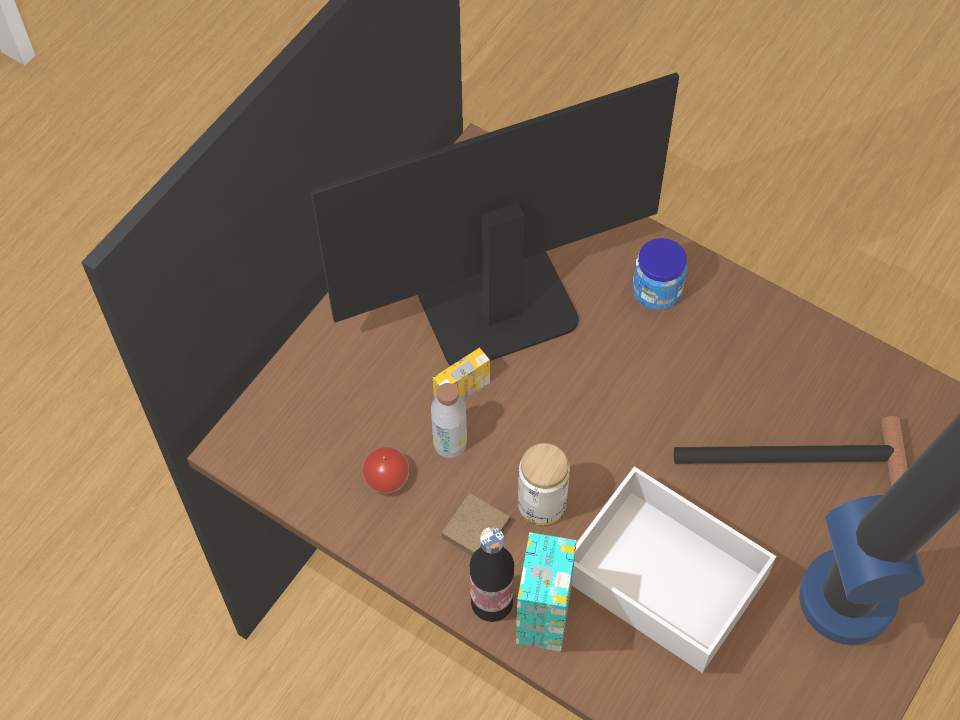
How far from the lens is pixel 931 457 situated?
1813 mm

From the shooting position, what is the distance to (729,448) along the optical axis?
229.0 cm

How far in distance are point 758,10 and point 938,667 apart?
1692mm

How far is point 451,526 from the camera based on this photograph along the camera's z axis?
7.331 feet

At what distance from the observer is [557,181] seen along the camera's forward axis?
2.197 meters

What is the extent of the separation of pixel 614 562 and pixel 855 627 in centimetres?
34.6

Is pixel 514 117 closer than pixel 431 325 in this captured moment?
No

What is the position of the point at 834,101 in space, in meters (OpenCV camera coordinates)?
(0.844, -0.616, 3.685)

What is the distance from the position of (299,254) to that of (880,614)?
0.999 m

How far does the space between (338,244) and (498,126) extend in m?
1.602

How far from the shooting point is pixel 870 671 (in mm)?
2145

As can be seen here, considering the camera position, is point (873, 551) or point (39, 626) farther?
point (39, 626)

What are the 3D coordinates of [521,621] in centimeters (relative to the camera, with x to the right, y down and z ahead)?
(5.6, 35.2, 208.5)

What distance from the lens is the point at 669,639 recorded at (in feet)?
6.984

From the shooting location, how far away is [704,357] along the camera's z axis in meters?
2.394

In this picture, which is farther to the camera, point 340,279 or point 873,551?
point 340,279

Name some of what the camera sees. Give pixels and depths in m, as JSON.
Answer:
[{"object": "box", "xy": [545, 591], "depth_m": 2.018}, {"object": "bin", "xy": [669, 568], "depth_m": 2.219}]

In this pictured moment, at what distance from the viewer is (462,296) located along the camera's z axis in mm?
2441
